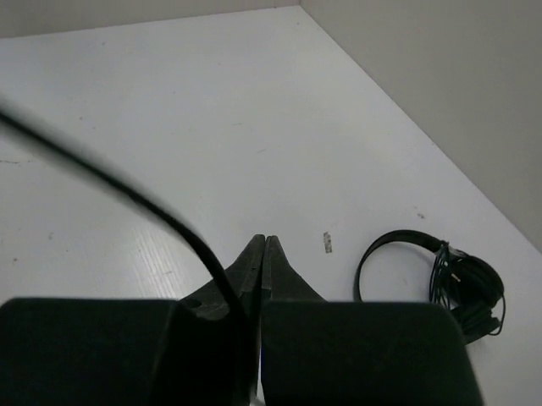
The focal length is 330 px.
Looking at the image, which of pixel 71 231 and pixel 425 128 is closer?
pixel 71 231

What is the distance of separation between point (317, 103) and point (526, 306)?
44.9 cm

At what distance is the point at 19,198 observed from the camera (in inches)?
15.59

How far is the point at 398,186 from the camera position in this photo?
532mm

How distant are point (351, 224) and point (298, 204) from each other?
8.1 centimetres

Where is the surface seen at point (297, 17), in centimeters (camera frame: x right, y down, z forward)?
(4.4, -42.0, 75.5)

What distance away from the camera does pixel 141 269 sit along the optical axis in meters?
0.380

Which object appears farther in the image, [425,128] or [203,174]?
[425,128]

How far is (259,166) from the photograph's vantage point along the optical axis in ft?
1.629

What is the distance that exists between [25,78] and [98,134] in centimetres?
15.8

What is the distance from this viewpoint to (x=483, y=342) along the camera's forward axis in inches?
16.36

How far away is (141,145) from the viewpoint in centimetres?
47.2

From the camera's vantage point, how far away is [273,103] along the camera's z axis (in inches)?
22.73

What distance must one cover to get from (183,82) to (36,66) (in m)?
0.222

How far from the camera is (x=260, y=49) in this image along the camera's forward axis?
658 millimetres

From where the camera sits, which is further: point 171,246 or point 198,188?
point 198,188

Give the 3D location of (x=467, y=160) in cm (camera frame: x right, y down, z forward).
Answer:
(32.5, -6.9, 56.6)
